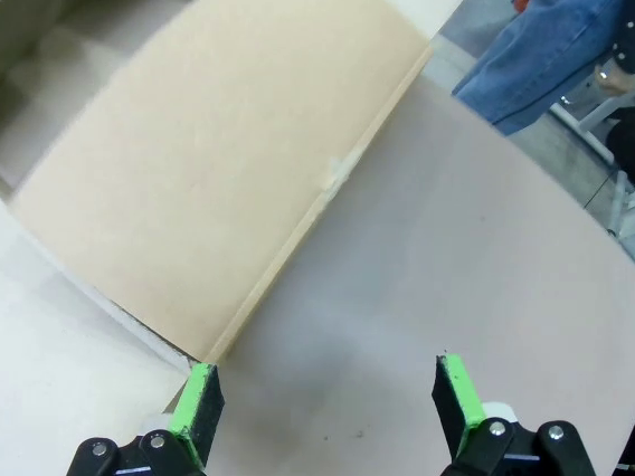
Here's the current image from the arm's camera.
Query: What's the distance to pixel <375, 225> from the camera position?
Result: 320 mm
Query: Please compute the straight-line distance between pixel <473, 16> and pixel <196, 292>.
Result: 1793 mm
Query: What's the distance between pixel <207, 267> and pixel <180, 78>?
Result: 95 mm
Query: Who is nearer to the camera, pixel <473, 16> or pixel <180, 78>?
Result: pixel <180, 78>
Query: Can you tell how far pixel <404, 287> is from the camera?
Result: 311 mm
Query: What is the direct line distance between pixel <404, 287> and pixel <375, 225>?
Result: 54 mm
